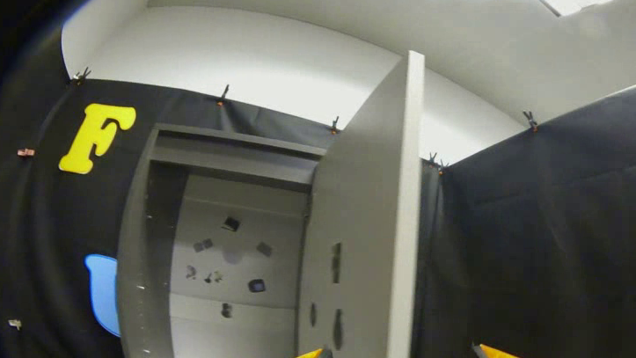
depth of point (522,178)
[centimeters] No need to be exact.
approx. 83 centimeters

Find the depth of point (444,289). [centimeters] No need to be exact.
approx. 104 centimeters

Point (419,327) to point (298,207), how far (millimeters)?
approx. 862 millimeters

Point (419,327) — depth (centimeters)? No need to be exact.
approx. 107 centimeters

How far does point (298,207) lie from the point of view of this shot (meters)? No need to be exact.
approx. 0.84 meters

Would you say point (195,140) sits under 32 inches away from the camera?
yes

